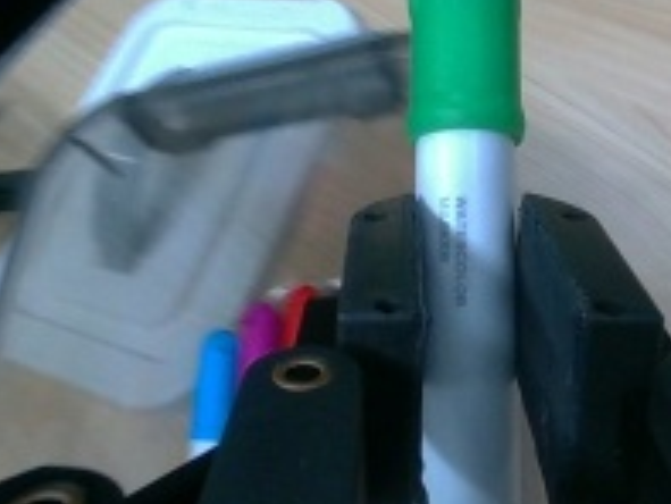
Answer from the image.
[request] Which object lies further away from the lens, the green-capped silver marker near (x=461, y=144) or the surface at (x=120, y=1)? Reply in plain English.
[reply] The surface at (x=120, y=1).
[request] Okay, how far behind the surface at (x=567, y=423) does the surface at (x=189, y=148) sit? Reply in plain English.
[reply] The surface at (x=189, y=148) sits 0.198 m further back.
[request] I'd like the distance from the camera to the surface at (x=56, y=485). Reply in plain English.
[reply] Roughly 0.065 m.
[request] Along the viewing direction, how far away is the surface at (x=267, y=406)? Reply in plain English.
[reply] Approximately 0.068 m.
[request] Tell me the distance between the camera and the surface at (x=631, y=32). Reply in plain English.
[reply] 0.337 m from the camera.
